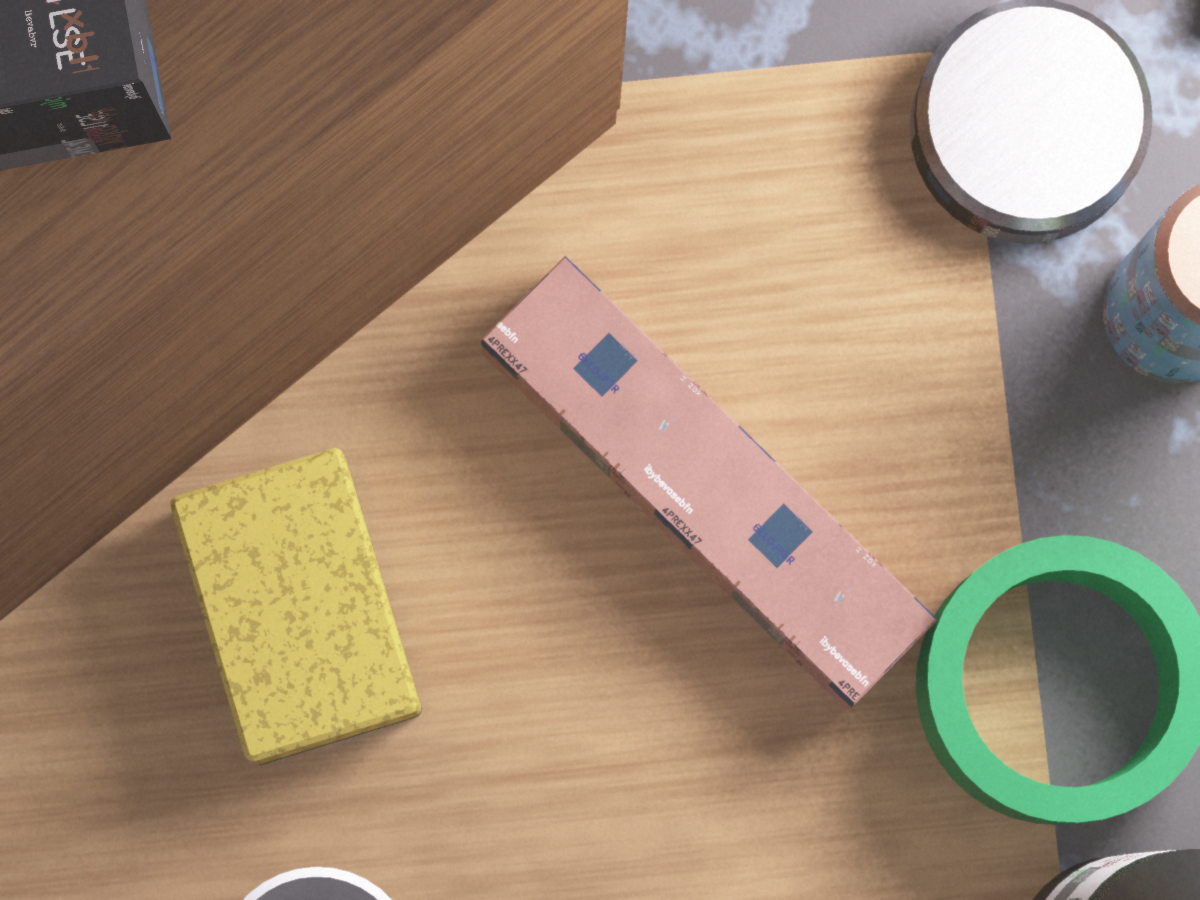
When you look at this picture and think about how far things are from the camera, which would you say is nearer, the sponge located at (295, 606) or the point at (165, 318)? point at (165, 318)
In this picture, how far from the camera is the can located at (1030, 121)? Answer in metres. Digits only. 1.42
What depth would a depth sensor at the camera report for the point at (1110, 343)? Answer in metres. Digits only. 1.44
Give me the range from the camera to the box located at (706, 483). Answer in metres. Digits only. 1.40
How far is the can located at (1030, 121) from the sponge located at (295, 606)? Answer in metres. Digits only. 0.31
